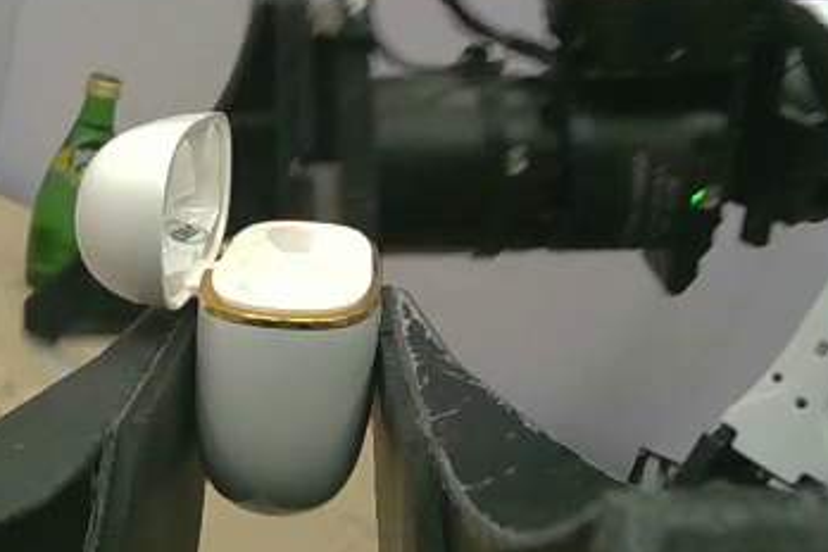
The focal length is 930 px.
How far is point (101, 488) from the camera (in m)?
0.076
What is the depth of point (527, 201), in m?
0.268
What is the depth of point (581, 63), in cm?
27.1
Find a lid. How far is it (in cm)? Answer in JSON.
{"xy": [151, 205], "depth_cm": 11.1}
